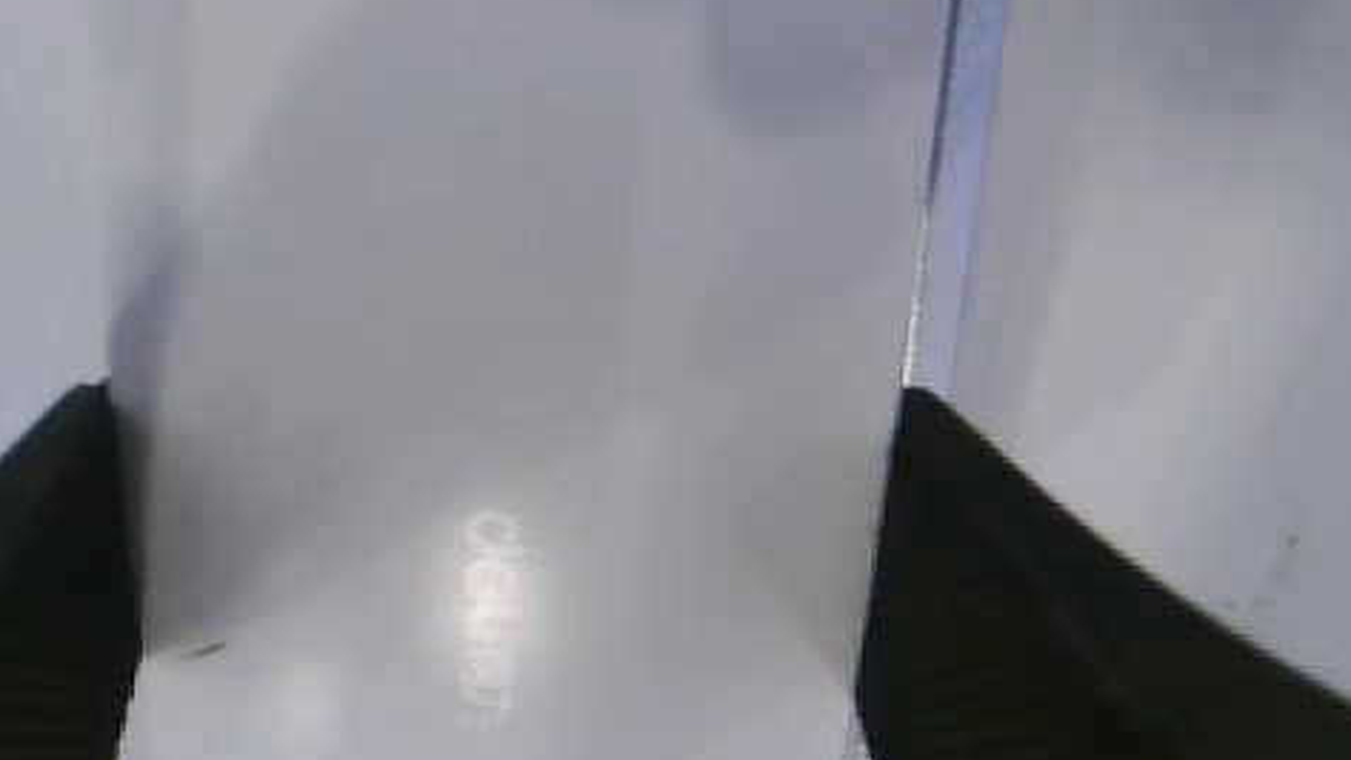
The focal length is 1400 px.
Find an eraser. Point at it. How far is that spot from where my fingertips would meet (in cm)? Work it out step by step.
Where the fingertips would meet: at (493, 470), depth ≈ 12.1 cm
Eraser: at (518, 198), depth ≈ 10.2 cm
Ahead = object depth - fingertip depth = 10.2 - 12.1 = -1.9 cm
Right of the fingertips ≈ 0.2 cm
Down from the fingertips ≈ -2.4 cm
Straight-line distance = √(ahead² + right² + down²) = √((-1.9)² + 0.2² + (-2.4)²) = 3.1 cm
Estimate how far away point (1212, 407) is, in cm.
16.5
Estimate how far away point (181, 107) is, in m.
0.101
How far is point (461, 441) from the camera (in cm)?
10.9
